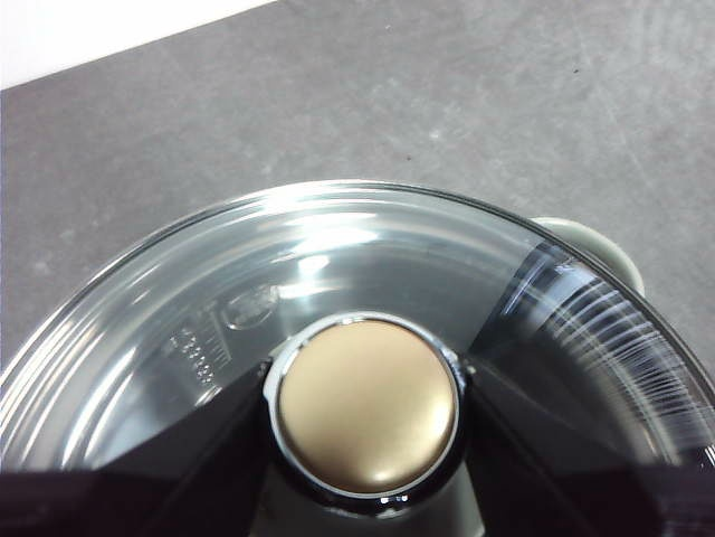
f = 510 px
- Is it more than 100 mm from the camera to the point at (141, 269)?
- yes
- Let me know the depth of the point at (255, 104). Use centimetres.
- It's about 47.6 cm away.
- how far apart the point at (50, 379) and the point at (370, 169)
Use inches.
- roughly 12.6 in
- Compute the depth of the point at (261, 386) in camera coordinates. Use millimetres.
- The camera is 111 mm from the point at (261, 386).
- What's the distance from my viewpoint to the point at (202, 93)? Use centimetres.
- Approximately 48.3 cm.
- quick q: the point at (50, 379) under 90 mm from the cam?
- no
